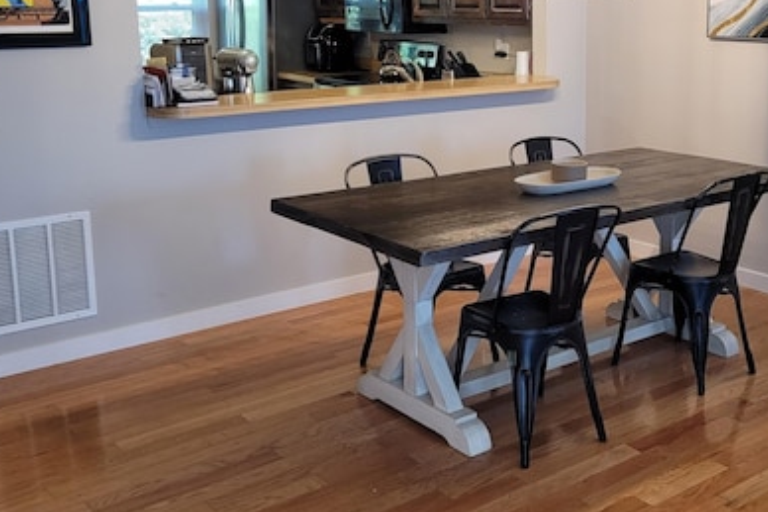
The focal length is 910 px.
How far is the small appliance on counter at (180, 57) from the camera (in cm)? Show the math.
Endpoints: (149, 60), (211, 60)
True span ≈ 36.7 cm
Span in pixels = 211 - 149 = 62 px
Distance = focal length × true span / span in pixels = 910 × 36.7 / 62 = 538.7 cm
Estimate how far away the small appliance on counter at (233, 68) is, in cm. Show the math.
Endpoints: (236, 48), (236, 94)
True span ≈ 23.8 cm
Span in pixels = 94 - 48 = 46 px
Distance = focal length × true span / span in pixels = 910 × 23.8 / 46 = 470.8 cm
